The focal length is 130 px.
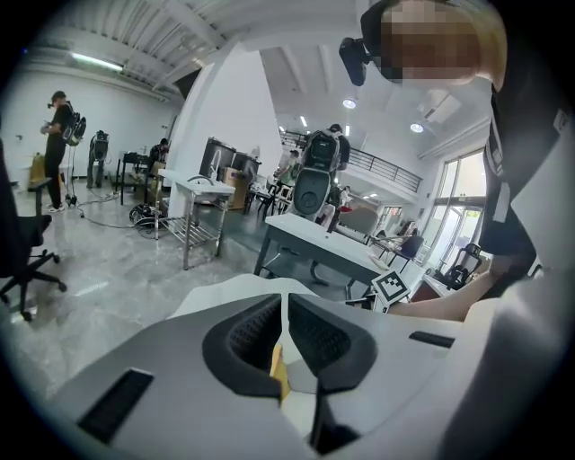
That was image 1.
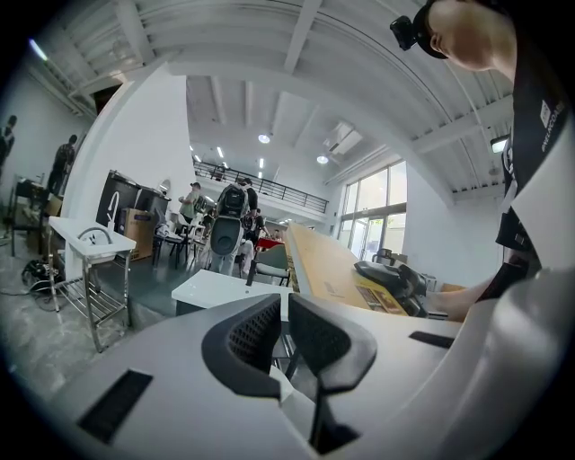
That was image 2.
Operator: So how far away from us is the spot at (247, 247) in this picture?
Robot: 1.96 metres.
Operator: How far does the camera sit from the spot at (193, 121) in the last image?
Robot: 5.14 metres.
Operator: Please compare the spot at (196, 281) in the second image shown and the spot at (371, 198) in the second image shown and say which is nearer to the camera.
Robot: The spot at (196, 281) in the second image shown.
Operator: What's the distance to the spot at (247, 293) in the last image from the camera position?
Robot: 0.77 metres.
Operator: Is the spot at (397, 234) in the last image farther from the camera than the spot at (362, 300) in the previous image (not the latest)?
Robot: Yes.
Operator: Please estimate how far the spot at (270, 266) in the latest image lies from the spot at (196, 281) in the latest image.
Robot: 0.94 metres.
